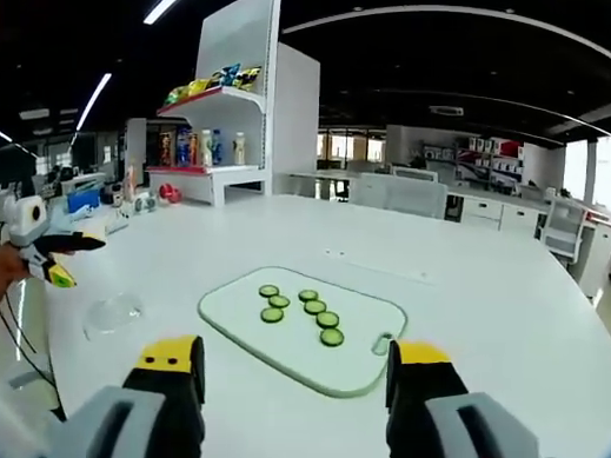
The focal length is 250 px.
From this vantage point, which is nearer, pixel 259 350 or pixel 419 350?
pixel 419 350

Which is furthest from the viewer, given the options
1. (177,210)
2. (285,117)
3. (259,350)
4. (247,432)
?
(285,117)

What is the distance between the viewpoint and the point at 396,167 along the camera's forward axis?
2.160 m

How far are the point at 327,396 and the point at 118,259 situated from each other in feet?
1.790

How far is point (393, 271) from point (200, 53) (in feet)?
6.152

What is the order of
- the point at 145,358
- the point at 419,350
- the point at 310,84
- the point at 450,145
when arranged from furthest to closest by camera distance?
the point at 450,145, the point at 310,84, the point at 419,350, the point at 145,358

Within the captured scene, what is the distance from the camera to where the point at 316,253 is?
58.2cm

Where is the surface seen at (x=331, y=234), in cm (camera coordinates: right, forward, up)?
(7.5, 71.9, -1.7)

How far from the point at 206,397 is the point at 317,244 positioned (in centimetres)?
48.9

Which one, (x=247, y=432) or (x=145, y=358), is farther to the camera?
(x=247, y=432)

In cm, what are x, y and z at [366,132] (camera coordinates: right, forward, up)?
(147.2, 548.3, 229.2)

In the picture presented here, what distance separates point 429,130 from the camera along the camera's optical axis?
505.1 cm

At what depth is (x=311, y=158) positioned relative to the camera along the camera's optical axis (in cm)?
343.8

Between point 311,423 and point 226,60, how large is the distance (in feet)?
5.589

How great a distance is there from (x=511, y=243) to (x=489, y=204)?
4.973ft

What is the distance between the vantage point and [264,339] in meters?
0.292

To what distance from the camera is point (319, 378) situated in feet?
0.771

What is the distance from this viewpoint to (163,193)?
0.990 metres

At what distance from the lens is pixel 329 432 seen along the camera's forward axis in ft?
0.562

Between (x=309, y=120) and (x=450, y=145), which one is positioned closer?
(x=309, y=120)

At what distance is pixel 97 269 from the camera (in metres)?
0.412

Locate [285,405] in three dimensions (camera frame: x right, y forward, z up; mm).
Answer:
(-19, 202, -177)

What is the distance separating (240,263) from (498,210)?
7.576 ft
